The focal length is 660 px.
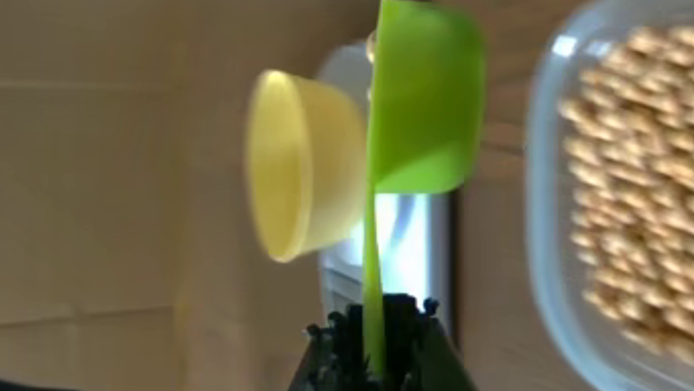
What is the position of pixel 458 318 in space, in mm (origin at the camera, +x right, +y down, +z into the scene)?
(65, 71, 390)

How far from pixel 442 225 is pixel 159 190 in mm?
870

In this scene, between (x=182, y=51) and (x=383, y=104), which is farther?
(x=182, y=51)

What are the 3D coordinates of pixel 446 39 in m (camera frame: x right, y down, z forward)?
(0.021, -0.032, 0.134)

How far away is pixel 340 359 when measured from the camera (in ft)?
0.286

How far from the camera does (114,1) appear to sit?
3.631ft

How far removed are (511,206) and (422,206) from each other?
0.056 m

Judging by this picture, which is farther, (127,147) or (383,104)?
(127,147)

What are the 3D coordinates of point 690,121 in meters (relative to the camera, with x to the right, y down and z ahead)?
(0.093, -0.020, 0.176)

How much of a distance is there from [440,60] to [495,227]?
9.11 inches

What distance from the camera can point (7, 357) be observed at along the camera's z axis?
109.8 centimetres

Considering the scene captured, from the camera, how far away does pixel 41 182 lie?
108.7cm

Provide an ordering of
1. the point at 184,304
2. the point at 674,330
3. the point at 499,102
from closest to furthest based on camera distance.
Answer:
the point at 674,330
the point at 499,102
the point at 184,304

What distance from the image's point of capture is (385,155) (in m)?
0.131

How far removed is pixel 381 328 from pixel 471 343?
0.989ft

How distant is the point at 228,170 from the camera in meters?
0.857

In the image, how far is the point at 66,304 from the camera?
1125mm

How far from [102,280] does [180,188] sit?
0.655 feet

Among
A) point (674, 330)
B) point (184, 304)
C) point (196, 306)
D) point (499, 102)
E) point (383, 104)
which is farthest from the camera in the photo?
point (184, 304)

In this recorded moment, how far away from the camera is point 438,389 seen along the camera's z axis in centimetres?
7.2

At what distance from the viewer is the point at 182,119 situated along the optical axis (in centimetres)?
113.9

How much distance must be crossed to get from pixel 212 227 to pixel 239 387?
228 millimetres

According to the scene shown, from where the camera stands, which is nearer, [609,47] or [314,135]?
[609,47]
